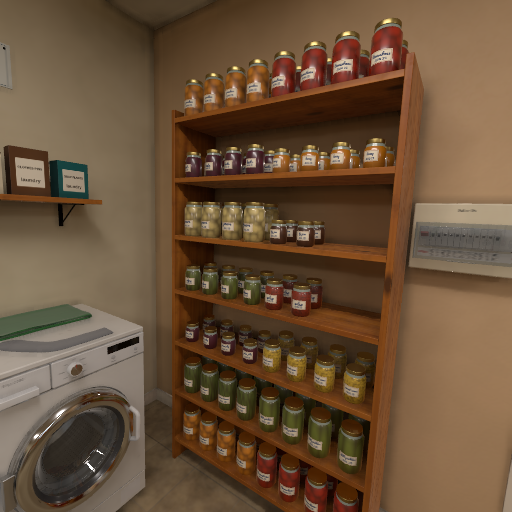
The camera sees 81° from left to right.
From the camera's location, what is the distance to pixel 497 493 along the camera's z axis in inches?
43.34

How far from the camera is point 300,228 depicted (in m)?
1.152

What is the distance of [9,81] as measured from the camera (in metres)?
1.320

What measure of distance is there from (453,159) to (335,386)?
0.970 m

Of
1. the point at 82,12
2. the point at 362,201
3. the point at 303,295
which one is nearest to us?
the point at 303,295

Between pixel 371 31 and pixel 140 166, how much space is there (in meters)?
1.432

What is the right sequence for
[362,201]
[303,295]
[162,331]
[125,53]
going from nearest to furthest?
[303,295] < [362,201] < [125,53] < [162,331]

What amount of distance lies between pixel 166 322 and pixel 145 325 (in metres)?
0.144

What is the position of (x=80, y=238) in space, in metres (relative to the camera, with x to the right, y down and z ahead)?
(-0.969, -0.097, 1.647)

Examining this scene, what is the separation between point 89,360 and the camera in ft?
3.850

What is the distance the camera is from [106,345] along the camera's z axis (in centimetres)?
122.7

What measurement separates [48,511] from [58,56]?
1950mm

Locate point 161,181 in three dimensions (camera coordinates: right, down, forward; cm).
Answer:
(-62.4, -49.2, 196.9)

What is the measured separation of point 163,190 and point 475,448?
2.028 m

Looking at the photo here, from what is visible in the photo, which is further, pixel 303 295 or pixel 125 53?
pixel 125 53

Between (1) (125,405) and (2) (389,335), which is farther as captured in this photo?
(1) (125,405)

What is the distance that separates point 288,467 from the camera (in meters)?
1.281

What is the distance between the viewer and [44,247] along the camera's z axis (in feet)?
4.945

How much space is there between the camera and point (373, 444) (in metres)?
1.038

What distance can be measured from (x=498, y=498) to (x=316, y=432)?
689 millimetres

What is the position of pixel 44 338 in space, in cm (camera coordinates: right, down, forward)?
(-85.4, 33.3, 120.6)

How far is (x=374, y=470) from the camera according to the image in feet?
3.567

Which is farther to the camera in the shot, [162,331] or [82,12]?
[162,331]
